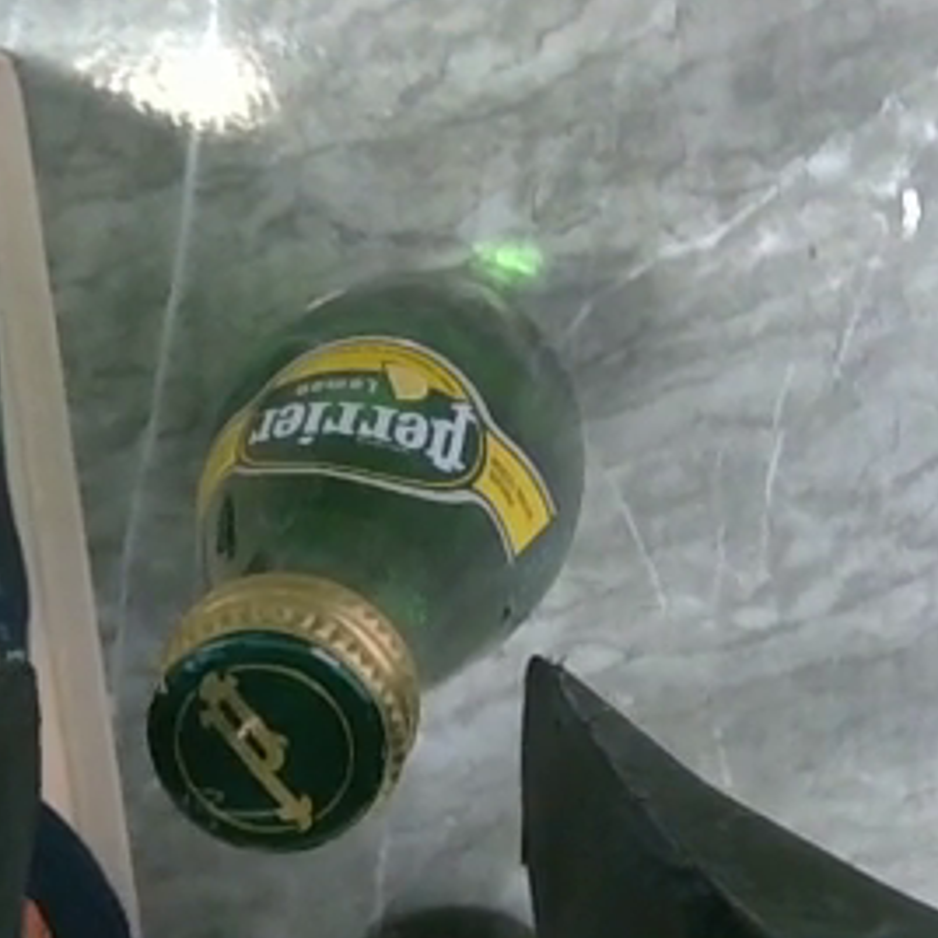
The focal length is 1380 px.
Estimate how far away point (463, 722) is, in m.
0.338
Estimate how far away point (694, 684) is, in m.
0.325
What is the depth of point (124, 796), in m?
0.359
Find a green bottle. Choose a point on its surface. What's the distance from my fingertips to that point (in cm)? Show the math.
Where the fingertips would meet: at (271, 699), depth: about 14.9 cm
Green bottle: at (390, 481), depth: about 18.4 cm
Ahead = object depth - fingertip depth = 18.4 - 14.9 = 3.5 cm
Right of the fingertips: about 1.5 cm
Down from the fingertips: about -2.5 cm
Total distance = sqrt(ahead^2 + right^2 + down^2) = sqrt(3.5^2 + 1.5^2 + (-2.5)^2) = 4.6 cm
